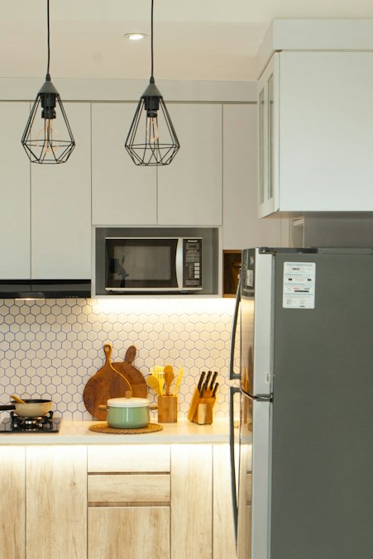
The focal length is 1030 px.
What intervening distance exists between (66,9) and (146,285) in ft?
5.64

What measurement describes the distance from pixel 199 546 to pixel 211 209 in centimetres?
171

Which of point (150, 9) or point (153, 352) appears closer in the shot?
point (150, 9)

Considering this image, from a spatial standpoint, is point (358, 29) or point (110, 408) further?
point (110, 408)

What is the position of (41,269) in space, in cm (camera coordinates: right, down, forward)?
(-74, -5, 527)

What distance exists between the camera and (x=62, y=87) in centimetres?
527

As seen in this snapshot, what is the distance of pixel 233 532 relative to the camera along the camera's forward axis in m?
5.06

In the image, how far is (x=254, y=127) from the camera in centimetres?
537

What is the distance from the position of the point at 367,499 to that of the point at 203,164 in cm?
208

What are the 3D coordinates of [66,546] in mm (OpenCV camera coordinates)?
(-587, 1305, 4992)

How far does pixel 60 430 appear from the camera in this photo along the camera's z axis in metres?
5.23

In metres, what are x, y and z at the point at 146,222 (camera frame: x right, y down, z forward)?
(-0.21, -0.29, 5.33)

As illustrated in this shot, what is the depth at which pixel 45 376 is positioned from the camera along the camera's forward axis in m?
5.66

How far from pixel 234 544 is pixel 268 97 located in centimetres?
221

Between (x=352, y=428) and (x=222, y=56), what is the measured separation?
1.81 meters

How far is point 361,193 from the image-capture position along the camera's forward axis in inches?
158

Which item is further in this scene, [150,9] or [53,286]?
[53,286]

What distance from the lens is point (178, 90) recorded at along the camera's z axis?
17.5ft

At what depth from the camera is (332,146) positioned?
4.02 meters

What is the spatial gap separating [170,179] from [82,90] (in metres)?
0.64

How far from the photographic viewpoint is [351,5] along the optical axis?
4.13 m
